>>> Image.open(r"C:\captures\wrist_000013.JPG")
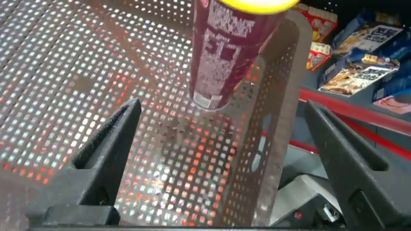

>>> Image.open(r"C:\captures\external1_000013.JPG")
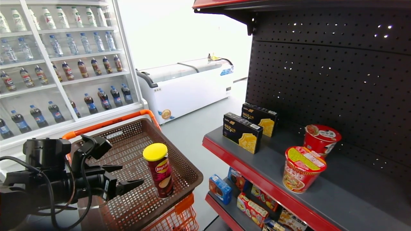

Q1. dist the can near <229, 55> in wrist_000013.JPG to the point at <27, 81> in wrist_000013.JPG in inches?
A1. Approx. 12.2 inches

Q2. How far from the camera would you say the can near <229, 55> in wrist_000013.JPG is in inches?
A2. Approx. 6.8 inches

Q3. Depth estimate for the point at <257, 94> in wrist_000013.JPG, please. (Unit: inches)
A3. Approx. 13.0 inches

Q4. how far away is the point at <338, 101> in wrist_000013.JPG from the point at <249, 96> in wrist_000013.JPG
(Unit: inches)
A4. Approx. 19.4 inches

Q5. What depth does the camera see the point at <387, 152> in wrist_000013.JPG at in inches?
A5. Approx. 41.3 inches

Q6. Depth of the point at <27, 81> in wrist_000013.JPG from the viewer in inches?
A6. Approx. 12.0 inches

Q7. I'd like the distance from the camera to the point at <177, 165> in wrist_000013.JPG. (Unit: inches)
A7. Approx. 11.7 inches

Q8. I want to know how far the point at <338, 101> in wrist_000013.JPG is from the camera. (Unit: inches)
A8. Approx. 26.3 inches

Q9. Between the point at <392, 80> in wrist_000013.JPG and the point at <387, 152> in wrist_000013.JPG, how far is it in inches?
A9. Approx. 24.5 inches

